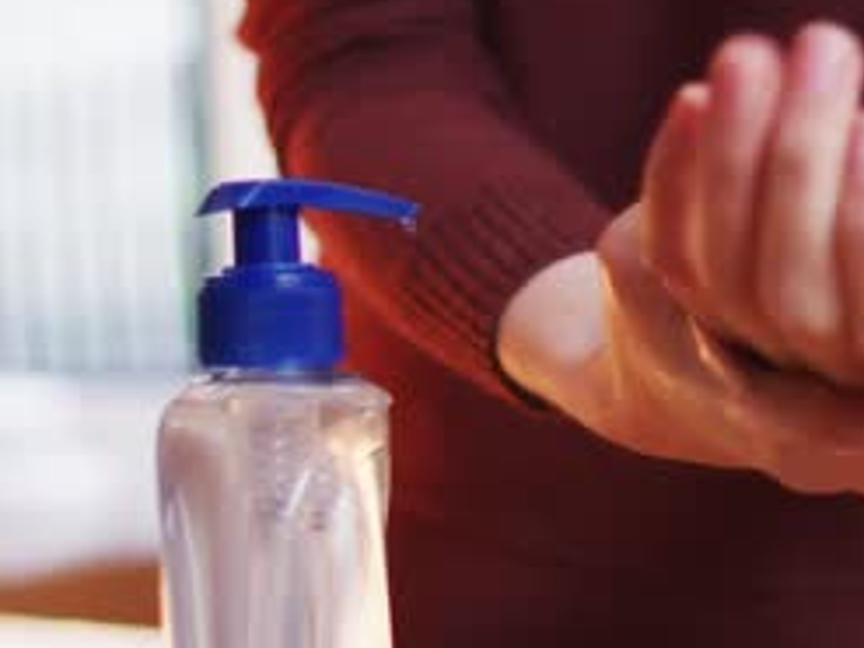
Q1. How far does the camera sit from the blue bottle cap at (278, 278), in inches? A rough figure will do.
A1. approx. 23 in

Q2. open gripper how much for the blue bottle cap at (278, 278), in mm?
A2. approx. 42 mm

